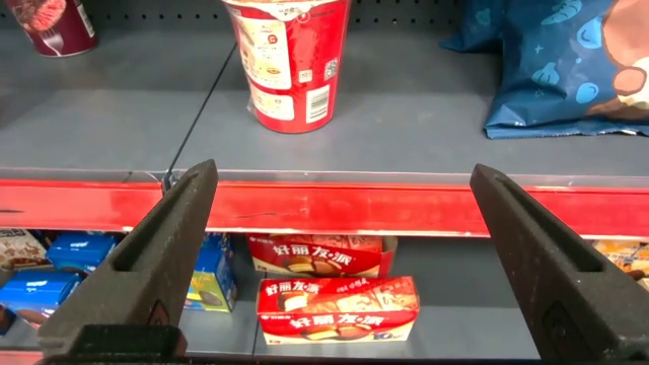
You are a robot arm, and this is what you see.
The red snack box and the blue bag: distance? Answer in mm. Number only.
379

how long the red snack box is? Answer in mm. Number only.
231

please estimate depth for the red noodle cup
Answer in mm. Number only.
230

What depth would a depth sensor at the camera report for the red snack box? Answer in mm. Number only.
465

